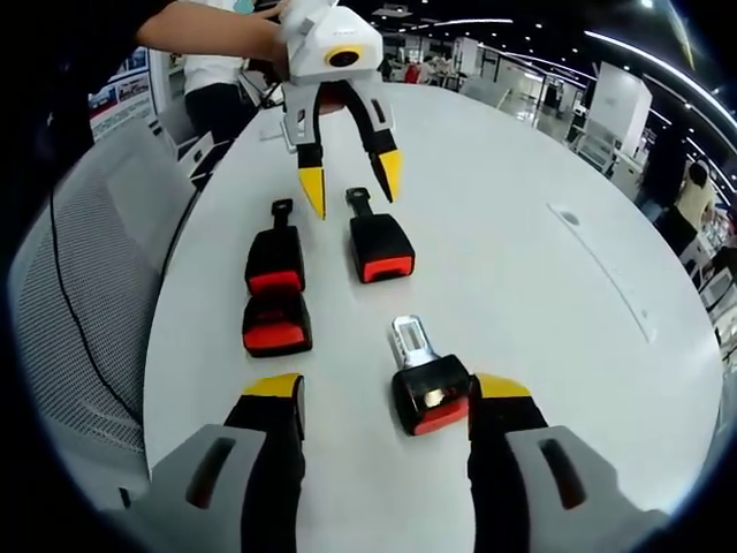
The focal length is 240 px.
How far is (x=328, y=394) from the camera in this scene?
0.158 m

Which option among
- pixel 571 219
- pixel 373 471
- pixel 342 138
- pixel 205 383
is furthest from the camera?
pixel 342 138

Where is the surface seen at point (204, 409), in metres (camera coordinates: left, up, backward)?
(0.134, -0.104, -0.133)

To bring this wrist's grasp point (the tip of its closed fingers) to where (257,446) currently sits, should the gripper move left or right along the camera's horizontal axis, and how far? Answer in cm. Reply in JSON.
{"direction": "left", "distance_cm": 3.9}

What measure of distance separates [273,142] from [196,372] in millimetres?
499

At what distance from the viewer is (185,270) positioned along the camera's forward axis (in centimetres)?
22.1

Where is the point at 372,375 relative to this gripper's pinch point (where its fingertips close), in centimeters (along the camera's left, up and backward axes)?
(0.8, -1.1, -4.4)

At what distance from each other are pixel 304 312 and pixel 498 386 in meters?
0.141

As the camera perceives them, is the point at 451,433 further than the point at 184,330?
No

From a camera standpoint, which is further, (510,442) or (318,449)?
(318,449)

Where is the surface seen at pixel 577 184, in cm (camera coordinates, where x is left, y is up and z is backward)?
(-51.5, 23.5, -43.9)

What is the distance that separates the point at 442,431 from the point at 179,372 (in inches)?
8.64

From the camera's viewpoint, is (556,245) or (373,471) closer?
(373,471)

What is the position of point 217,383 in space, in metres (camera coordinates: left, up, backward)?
(0.127, -0.085, -0.150)

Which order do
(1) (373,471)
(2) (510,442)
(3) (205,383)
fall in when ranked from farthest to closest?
(3) (205,383), (1) (373,471), (2) (510,442)

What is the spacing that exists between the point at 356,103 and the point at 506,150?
463mm

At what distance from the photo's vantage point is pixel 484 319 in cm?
20.6

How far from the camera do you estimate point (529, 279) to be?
0.243m

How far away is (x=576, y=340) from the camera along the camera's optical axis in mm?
191

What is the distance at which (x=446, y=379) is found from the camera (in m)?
0.138

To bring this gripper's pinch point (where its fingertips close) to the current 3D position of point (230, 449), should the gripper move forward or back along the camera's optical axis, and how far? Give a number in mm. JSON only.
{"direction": "back", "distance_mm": 77}

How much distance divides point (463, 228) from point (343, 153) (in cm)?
26.1

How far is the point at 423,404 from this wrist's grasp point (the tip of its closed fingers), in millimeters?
28

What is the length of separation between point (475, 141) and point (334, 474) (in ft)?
2.067

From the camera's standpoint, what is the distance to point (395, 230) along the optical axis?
0.229m

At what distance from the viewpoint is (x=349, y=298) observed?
0.213 meters

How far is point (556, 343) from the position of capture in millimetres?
189
